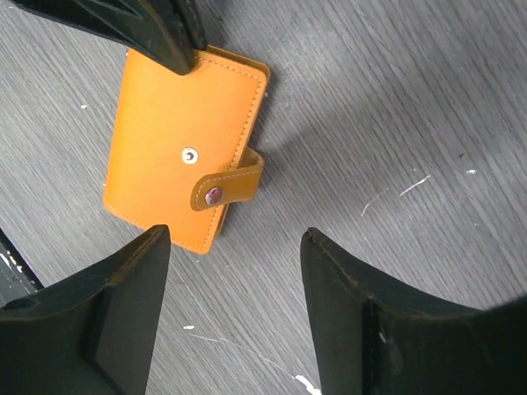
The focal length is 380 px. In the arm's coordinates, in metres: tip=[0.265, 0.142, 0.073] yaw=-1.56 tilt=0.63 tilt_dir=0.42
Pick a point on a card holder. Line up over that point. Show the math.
Card holder: pixel (183, 166)
Going straight down, the gripper lands at: (266, 188)
Offset right in the image ≈ -0.041 m
Offset up in the image ≈ 0.013 m
Image right, in the arm's axes = (cos(yaw), sin(yaw)) = (cos(-1.56), sin(-1.56)) = (0.011, -1.000)
Image up, in the arm's axes = (-sin(yaw), cos(yaw)) = (1.000, 0.011)
Move = offset right × image right + offset up × image up = -0.041 × (0.011, -1.000) + 0.013 × (1.000, 0.011) = (0.013, 0.041) m
Goal = tip + move = (0.265, 0.142) + (0.013, 0.041) = (0.278, 0.183) m
Distance to move = √(0.013² + 0.041²) = 0.043 m
Already lined up (within 0.02 m)? 0.043 ≥ 0.02, so no
